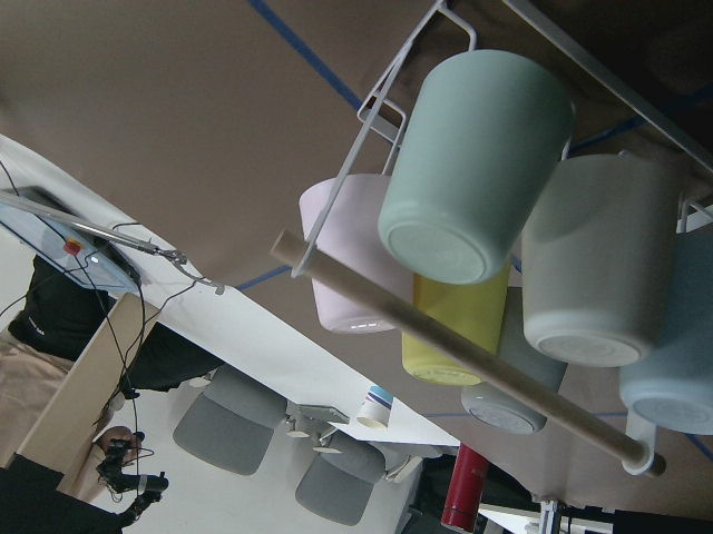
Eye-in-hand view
Looking through the camera, the surface at (352,355) is about 78.9 cm away.
The camera's distance to the surface at (684,57) comes out to 27.6 cm.
Relative to the camera, the surface at (391,382) sits at a depth of 82.4 cm.
The range from the camera to the surface at (472,411) is 36.2 cm.
Taking depth into account, the surface at (352,355) and the surface at (472,411) are 43.8 cm apart.
The z-distance from the camera to the surface at (275,107) is 41.4 cm.
The distance between the lens and the surface at (347,41) is 34.2 cm.
